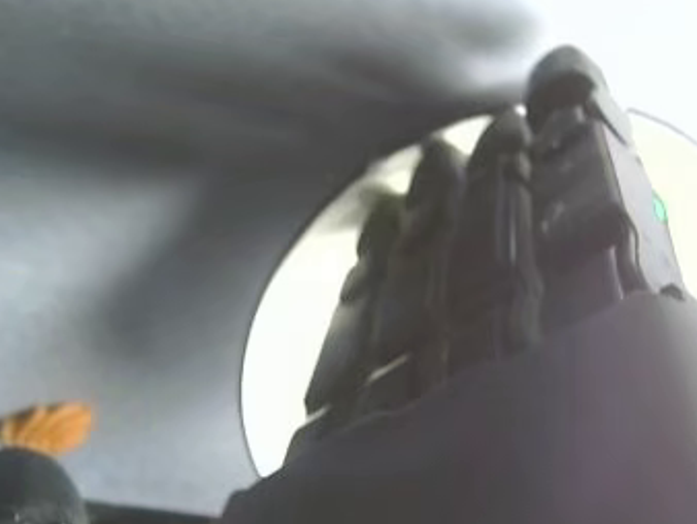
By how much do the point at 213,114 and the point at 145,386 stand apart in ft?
0.599

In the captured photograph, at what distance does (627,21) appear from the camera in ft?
0.607

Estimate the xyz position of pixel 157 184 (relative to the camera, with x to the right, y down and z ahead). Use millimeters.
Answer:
(-51, -21, 183)

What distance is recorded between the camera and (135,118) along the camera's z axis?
0.521 ft

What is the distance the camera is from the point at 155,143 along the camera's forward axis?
0.553 ft

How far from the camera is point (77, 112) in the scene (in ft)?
0.498

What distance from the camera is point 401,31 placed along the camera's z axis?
0.530 feet

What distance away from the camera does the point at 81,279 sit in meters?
0.214

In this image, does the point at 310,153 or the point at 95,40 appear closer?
the point at 95,40

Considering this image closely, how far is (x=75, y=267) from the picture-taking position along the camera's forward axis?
20.6 centimetres

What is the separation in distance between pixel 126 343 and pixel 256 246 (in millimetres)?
77

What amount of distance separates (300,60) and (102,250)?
0.286 feet

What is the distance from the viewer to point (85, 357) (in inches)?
10.44

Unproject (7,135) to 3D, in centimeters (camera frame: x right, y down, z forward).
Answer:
(-7.6, -2.8, 15.1)

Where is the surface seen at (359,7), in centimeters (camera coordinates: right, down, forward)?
(0.2, -5.5, 15.1)

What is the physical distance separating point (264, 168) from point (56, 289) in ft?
0.269

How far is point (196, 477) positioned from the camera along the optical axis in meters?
0.500

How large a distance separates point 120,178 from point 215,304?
0.291 ft
